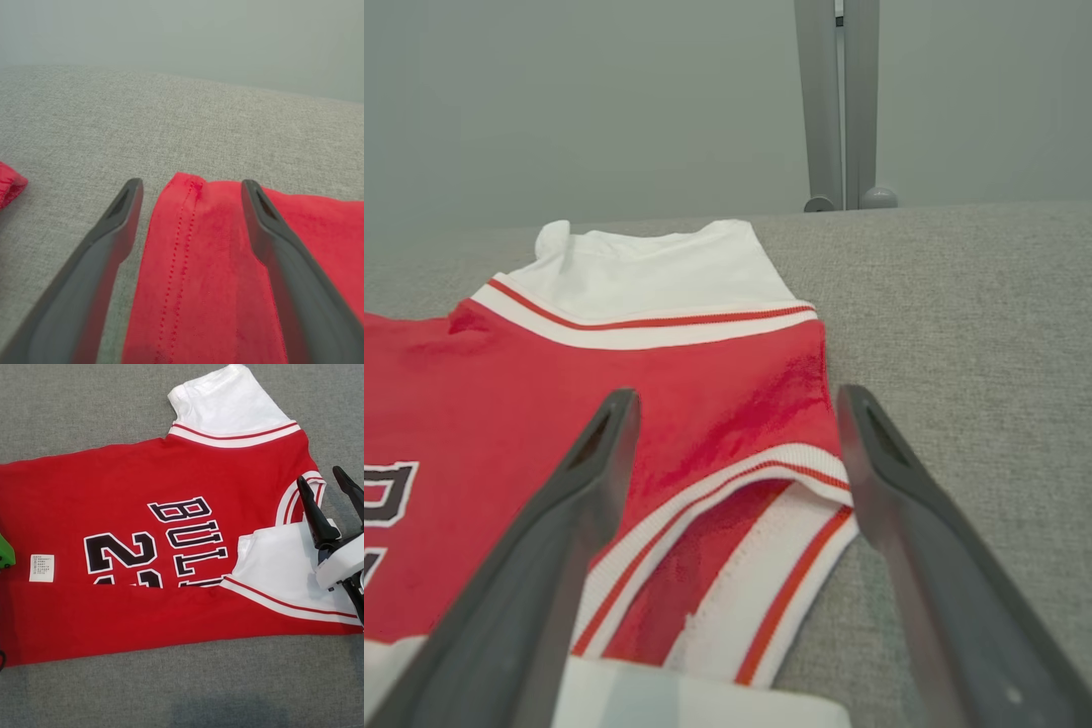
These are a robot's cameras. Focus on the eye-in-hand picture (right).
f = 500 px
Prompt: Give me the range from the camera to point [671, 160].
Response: Approximately 23.0 inches

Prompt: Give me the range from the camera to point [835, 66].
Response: Approximately 18.9 inches

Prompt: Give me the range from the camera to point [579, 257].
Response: Approximately 10.0 inches

